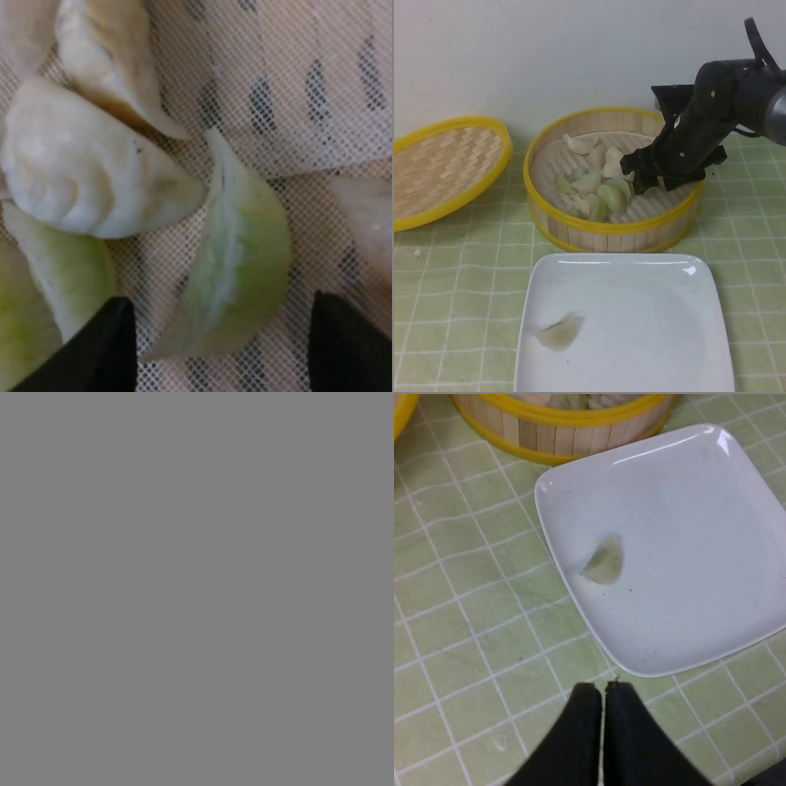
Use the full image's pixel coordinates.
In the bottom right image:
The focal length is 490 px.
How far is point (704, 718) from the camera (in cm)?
42.5
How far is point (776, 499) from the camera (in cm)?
50.4
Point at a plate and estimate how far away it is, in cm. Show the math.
Position in the image: (679, 558)
Endpoints: (629, 444), (733, 652)
Size in the image = √((733 − 629)² + (652 − 444)²) = 233 px
True size ≈ 23.8 cm
Distance from the camera = focal length × true size / size in the image = 490 × 23.8 / 233 = 50.1 cm
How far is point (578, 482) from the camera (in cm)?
49.5
